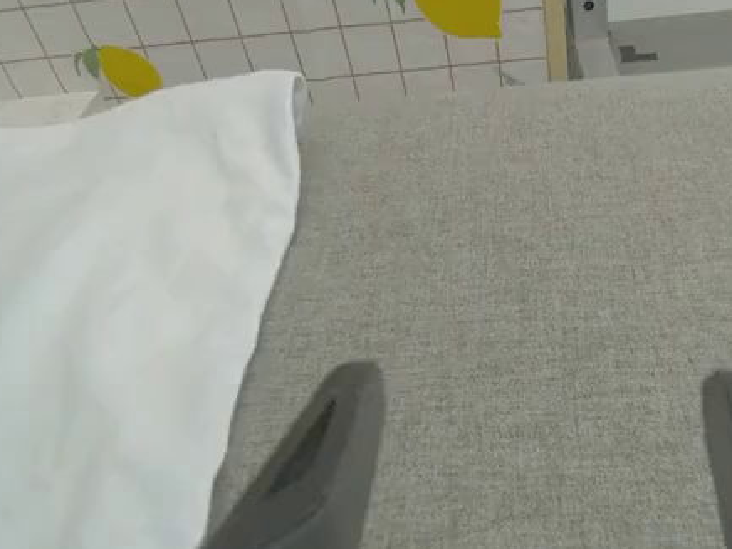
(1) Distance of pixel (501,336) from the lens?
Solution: Approximately 205 mm.
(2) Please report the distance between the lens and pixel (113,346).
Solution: Close to 231 mm.
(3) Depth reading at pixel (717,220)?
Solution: 227 mm from the camera.
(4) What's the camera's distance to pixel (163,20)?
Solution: Close to 870 mm.
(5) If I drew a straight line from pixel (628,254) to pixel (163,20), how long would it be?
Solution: Estimated: 741 mm.
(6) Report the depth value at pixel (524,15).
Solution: Somewhere near 805 mm.
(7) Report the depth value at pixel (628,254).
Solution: Somewhere near 222 mm.
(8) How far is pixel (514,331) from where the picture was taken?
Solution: About 206 mm from the camera.
